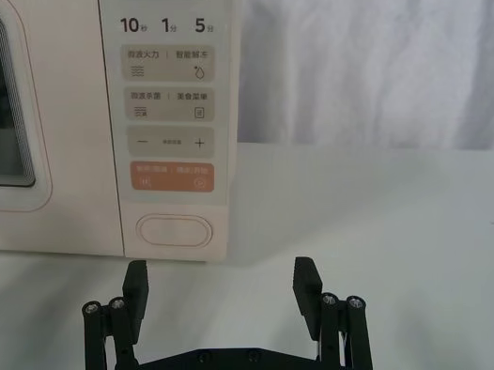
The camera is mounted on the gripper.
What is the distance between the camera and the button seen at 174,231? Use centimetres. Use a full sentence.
Looking through the camera, the button seen at 174,231 is about 27.8 centimetres away.
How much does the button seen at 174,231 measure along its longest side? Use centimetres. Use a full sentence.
Based on the photo, the length of the button seen at 174,231 is estimated at 5.7 centimetres.
